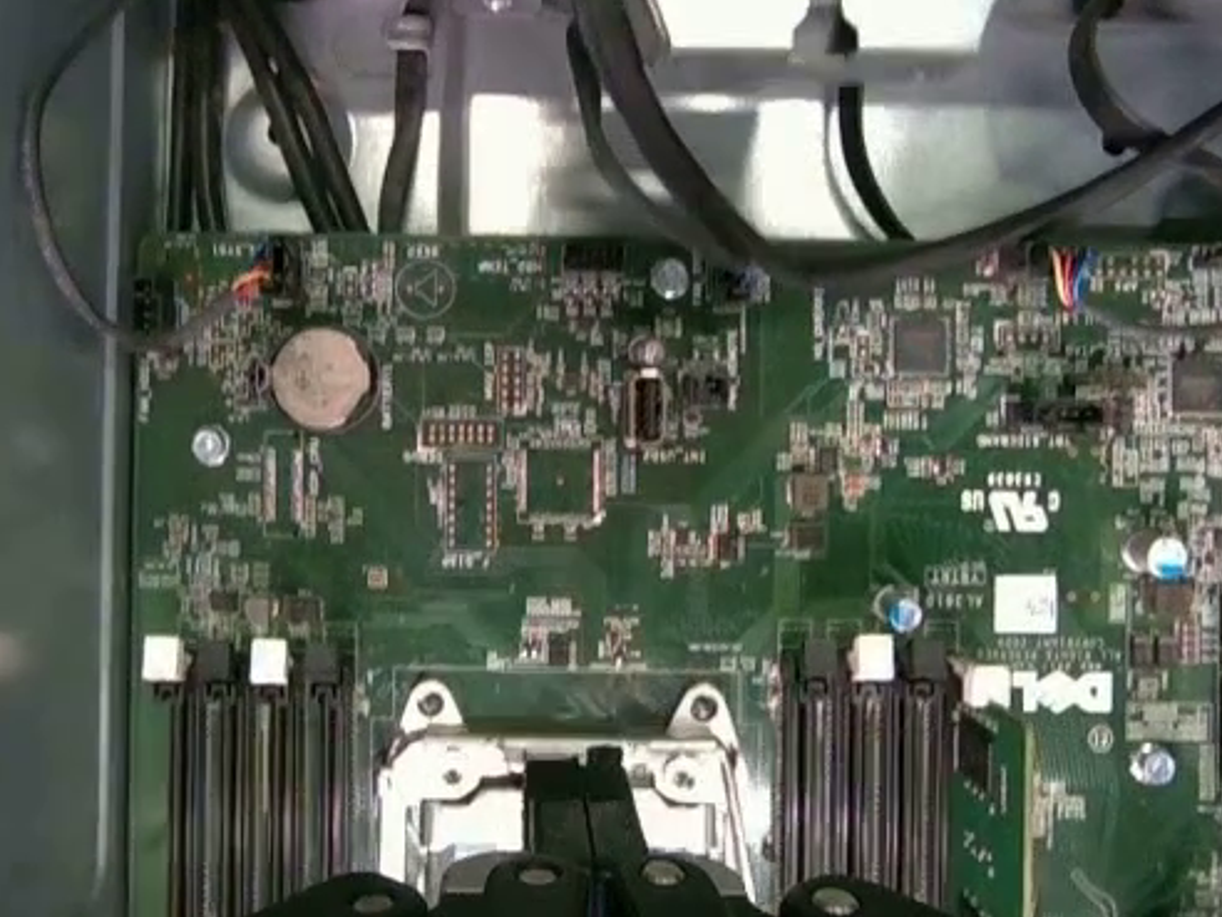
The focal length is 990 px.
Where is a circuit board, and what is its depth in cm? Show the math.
Location: (579, 483)
Endpoints: (135, 595), (1221, 615)
Size in pixels = sqrt((1221 - 135)^2 + (615 - 595)^2) = 1086 px
Actual size ≈ 22.5 cm
Depth = focal length * actual size / size in pixels = 990 * 22.5 / 1086 = 20.5 cm
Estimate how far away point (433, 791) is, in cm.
19.6
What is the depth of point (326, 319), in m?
0.204
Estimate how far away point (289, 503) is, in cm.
20.4
